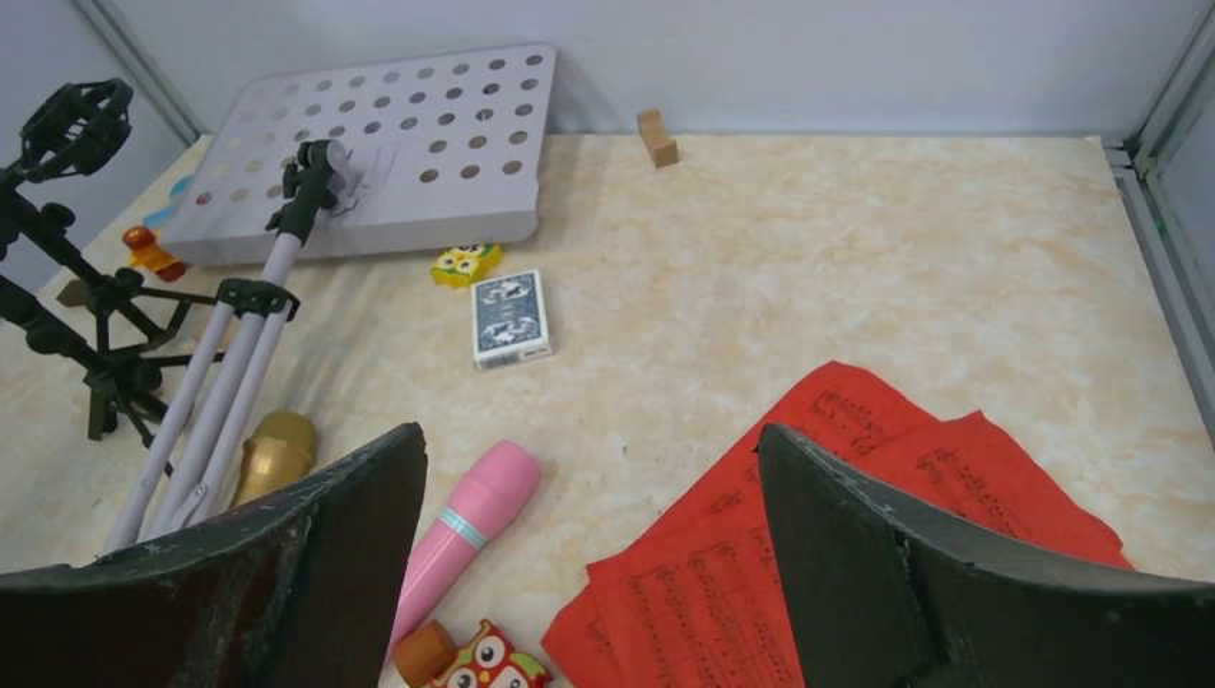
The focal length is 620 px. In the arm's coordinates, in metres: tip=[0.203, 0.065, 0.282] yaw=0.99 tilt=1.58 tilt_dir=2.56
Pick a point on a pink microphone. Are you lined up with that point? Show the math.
Pink microphone: at (495, 488)
Spot straight below the gripper: below the image
Error right in the image ~ -0.109 m
Error up in the image ~ 0.116 m
Image right, in the arm's axes = (cos(yaw), sin(yaw)) = (cos(0.99), sin(0.99)) = (0.549, 0.836)
Image up, in the arm's axes = (-sin(yaw), cos(yaw)) = (-0.836, 0.549)
Move = error right * image right + error up * image up = -0.109 * (0.549, 0.836) + 0.116 * (-0.836, 0.549) = (-0.157, -0.027) m
Goal = tip + move = (0.203, 0.065) + (-0.157, -0.027) = (0.046, 0.038) m
Distance to move = sqrt((-0.157)**2 + (-0.027)**2) = 0.159 m
Lined up (within 0.02 m)? 0.159 >= 0.02, so no
